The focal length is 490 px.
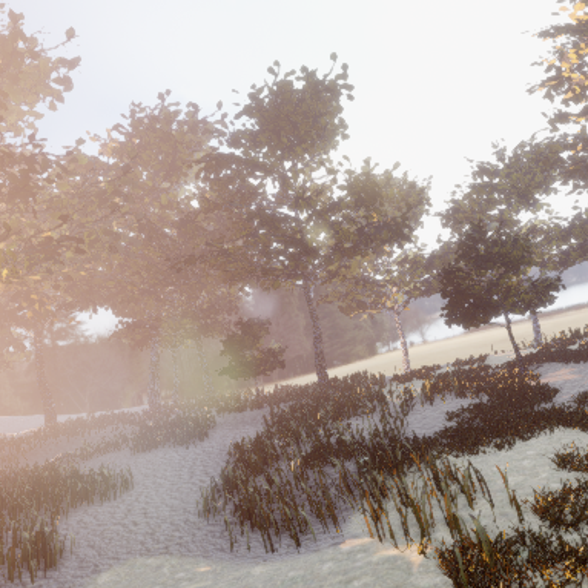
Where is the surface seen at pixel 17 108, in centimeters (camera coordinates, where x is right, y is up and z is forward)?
(-2392, 1615, 4147)

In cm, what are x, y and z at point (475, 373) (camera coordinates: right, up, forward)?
(1147, -496, 3156)

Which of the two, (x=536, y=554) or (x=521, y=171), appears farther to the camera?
(x=521, y=171)

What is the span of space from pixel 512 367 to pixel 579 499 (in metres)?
21.4

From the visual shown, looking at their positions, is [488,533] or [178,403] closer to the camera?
[488,533]

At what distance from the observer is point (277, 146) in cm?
3894

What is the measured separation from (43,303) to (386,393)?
116 ft

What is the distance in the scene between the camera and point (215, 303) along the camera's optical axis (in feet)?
184

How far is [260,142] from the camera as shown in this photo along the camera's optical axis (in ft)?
125

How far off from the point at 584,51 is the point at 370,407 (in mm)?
38413

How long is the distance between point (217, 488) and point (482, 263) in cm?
1917

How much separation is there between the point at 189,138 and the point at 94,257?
2066 centimetres

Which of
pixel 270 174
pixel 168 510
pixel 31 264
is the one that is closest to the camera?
pixel 168 510

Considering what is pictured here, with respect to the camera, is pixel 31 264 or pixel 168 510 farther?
pixel 31 264

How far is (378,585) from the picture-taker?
34.1 ft

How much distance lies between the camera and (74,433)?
48.0 m

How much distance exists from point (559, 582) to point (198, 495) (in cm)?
1670

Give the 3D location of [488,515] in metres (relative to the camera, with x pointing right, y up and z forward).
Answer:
(4.72, -5.31, 12.28)

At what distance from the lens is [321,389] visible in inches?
1591

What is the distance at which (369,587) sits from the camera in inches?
411

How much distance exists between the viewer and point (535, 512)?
1171 cm

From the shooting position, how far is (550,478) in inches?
533

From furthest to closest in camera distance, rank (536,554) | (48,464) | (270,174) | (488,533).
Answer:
1. (270,174)
2. (48,464)
3. (488,533)
4. (536,554)
